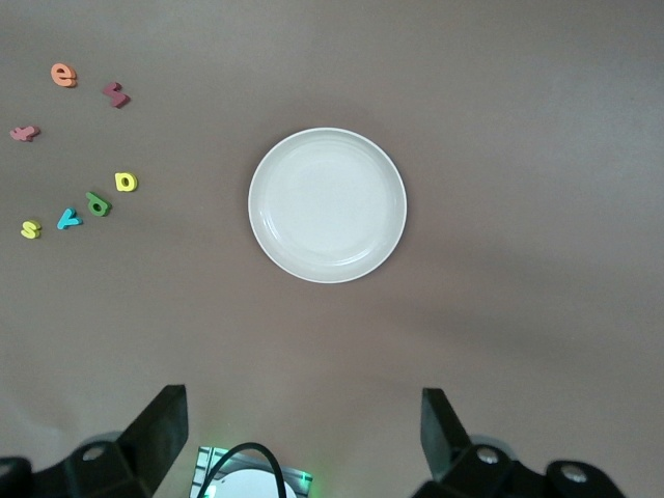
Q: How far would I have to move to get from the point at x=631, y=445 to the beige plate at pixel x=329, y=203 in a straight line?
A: 0.589 m
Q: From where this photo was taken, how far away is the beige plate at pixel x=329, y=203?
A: 0.520 m
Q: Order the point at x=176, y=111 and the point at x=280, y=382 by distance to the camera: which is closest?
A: the point at x=176, y=111
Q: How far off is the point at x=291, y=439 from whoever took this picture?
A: 0.648 m
